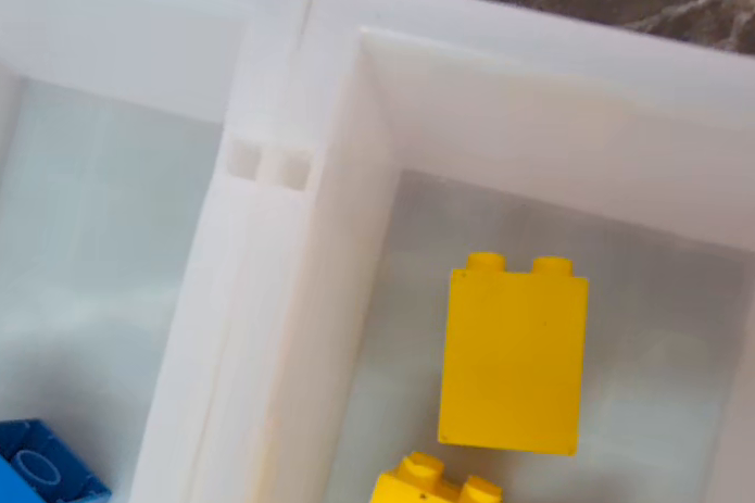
Is the square blue lego at (7, 499) to the right of the yellow lego at (514, 317) or to the left of it, in the image?

left

Is the yellow lego at (514, 317) small enough across to fit between gripper fingers set to 7.1 centimeters? Return a boolean.

true

